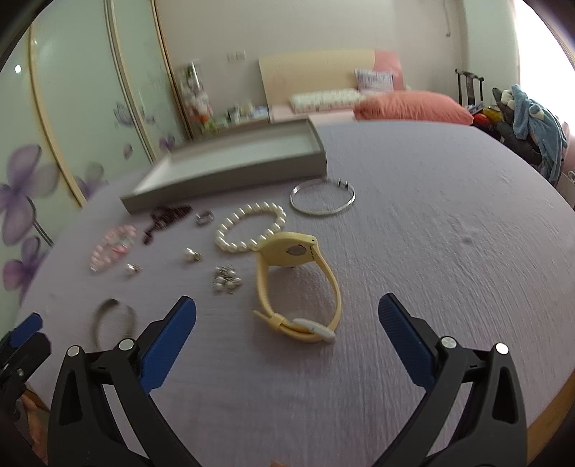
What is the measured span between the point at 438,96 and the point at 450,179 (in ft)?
4.316

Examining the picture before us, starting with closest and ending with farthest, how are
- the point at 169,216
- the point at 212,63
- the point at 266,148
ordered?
the point at 169,216 → the point at 266,148 → the point at 212,63

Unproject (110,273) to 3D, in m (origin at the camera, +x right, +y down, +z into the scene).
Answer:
(-0.232, 0.053, 0.218)

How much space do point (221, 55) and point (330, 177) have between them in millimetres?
2233

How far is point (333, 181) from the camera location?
0.278 meters

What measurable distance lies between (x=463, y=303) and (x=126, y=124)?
173.9cm

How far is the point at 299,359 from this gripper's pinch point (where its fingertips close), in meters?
0.048

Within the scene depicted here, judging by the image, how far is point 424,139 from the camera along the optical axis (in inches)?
14.18

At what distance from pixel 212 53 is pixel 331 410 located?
8.198ft

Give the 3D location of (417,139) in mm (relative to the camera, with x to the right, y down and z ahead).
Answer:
(260, -188, 360)

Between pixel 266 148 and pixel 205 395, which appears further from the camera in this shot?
pixel 266 148

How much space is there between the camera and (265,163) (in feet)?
0.877

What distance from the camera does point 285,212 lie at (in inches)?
9.72

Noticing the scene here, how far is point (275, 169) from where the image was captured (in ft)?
0.902

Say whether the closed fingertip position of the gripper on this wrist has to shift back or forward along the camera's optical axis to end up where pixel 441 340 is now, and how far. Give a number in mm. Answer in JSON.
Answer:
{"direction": "back", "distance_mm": 68}

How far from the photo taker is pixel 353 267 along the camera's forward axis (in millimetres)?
178

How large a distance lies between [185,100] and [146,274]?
214.8 cm

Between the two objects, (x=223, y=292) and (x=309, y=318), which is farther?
(x=223, y=292)

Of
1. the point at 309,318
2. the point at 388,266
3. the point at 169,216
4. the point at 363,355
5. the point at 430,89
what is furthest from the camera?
the point at 430,89

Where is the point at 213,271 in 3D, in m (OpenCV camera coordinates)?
(-0.069, 0.036, 0.199)

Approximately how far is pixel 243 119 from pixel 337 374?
6.822 ft

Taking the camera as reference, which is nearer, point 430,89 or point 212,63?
point 212,63

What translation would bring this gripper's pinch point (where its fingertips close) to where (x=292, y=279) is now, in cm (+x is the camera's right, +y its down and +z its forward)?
(0.3, 0.1, 5.1)

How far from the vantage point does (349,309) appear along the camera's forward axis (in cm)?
15.1

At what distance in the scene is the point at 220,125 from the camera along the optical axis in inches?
72.07

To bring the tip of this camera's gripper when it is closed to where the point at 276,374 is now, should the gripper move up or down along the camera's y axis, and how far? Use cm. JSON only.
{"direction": "down", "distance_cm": 5.7}

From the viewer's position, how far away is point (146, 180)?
1.219 ft
